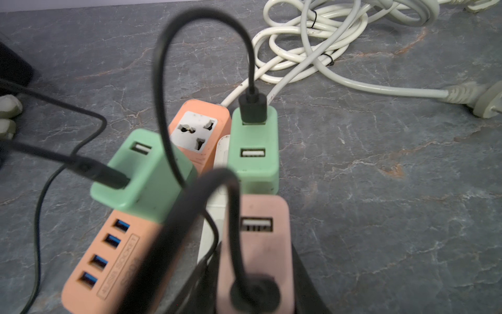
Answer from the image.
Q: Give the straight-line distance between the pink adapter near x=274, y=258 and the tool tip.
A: 3.6 centimeters
